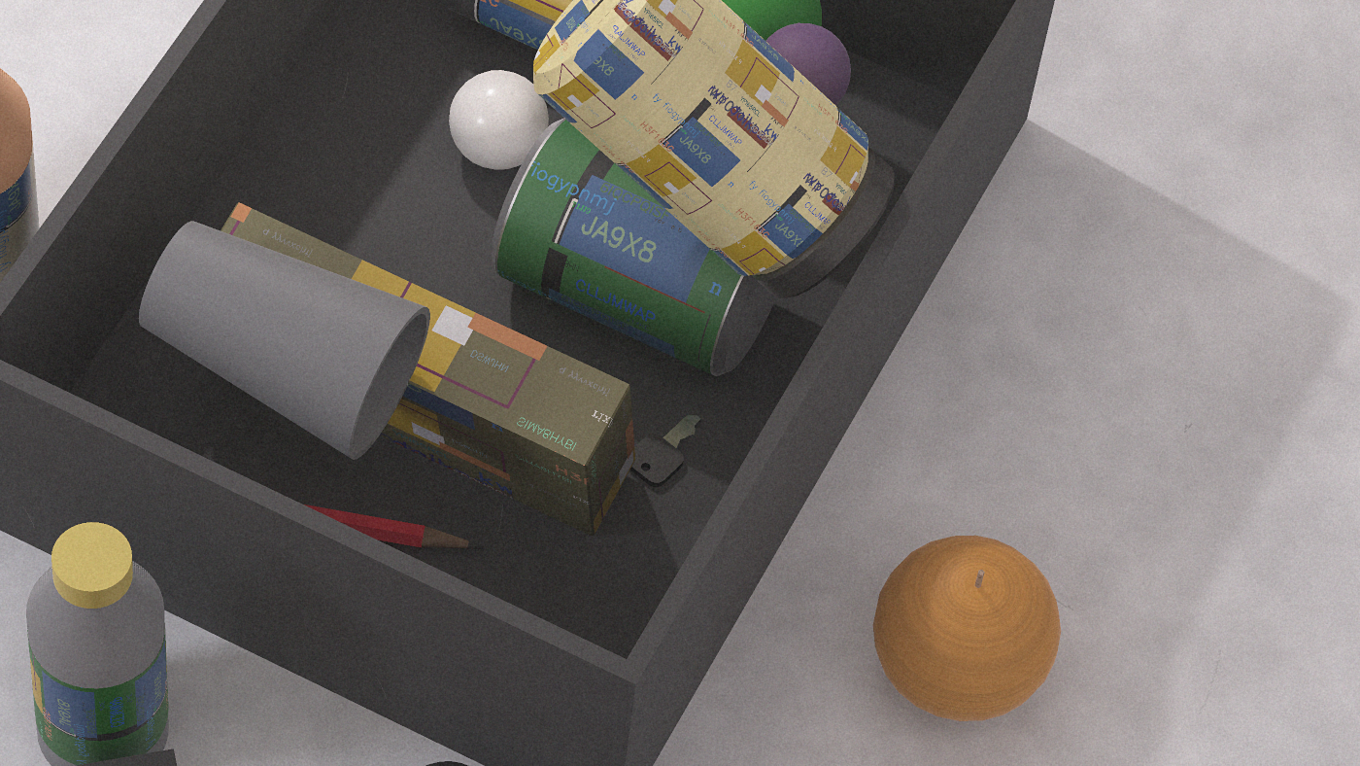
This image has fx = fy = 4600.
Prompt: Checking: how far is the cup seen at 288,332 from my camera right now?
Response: 1.78 m

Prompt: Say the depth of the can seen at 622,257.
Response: 1.90 m

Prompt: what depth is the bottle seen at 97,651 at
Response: 1.74 m

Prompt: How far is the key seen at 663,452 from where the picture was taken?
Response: 1.92 m

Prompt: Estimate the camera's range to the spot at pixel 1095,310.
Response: 1.98 m

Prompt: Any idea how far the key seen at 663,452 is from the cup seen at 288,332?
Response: 0.20 m

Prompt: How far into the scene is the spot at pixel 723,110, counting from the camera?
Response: 1.81 m

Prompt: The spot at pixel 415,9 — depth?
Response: 2.04 m

